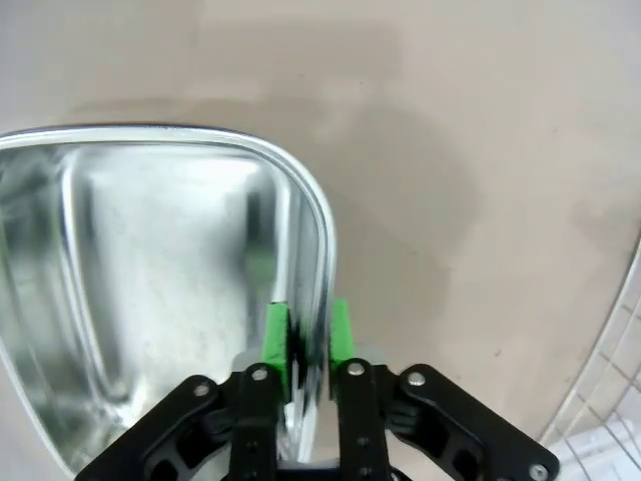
<question>How far away does the spot at pixel (239, 95) sit from the point where this was shot?</question>
<answer>~0.129 m</answer>
<question>What is the depth value of the spot at pixel (432, 407)?</question>
<answer>~0.088 m</answer>
<question>Give me the depth of the spot at pixel (136, 272).</question>
<answer>~0.152 m</answer>
